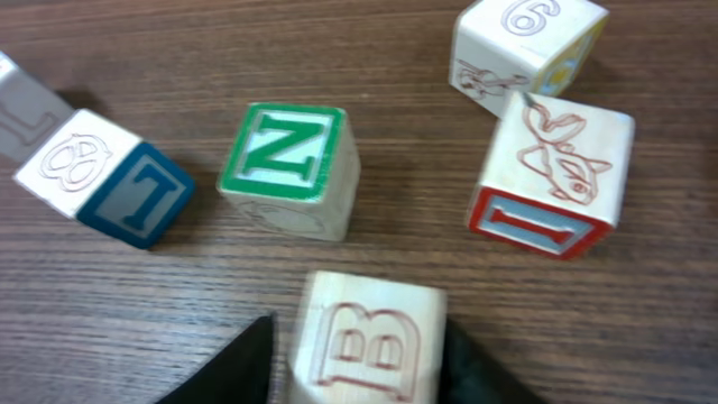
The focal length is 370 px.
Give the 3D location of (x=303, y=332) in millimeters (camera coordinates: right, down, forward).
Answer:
(-11, 27, 75)

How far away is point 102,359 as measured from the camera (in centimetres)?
11.2

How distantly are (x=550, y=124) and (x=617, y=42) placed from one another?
80mm

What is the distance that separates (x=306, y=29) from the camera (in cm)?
16.5

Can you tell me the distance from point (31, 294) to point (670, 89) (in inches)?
9.22

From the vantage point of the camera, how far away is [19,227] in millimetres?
139

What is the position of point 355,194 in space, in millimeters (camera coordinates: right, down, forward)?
(0, -2, 122)

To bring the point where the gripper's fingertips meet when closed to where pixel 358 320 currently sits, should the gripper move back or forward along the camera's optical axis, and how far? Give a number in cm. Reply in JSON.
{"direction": "back", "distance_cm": 2.0}

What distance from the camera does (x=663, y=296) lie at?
0.321 ft

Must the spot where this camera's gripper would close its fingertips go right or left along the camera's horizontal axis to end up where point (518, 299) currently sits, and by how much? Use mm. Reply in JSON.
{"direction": "right", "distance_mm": 47}

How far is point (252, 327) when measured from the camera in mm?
83

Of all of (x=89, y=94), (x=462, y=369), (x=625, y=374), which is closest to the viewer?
(x=462, y=369)

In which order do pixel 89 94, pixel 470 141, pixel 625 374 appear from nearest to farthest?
pixel 625 374
pixel 470 141
pixel 89 94

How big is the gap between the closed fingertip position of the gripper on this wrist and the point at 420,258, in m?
0.03

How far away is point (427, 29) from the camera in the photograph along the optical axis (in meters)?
0.15

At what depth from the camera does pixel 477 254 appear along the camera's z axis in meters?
0.11

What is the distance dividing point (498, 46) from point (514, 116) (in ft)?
0.08

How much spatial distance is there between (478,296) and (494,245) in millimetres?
17

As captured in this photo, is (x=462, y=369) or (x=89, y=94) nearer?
(x=462, y=369)

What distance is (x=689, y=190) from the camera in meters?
0.11

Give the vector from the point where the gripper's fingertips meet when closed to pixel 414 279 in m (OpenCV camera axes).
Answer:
(0.018, -0.011, 0.014)

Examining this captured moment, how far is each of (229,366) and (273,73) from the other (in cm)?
12.4

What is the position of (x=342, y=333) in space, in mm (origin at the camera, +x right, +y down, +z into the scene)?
(-3, 27, 74)

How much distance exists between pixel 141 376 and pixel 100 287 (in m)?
0.04

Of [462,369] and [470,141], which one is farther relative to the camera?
[470,141]

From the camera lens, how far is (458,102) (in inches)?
5.30

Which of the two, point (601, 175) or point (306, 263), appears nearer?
point (601, 175)
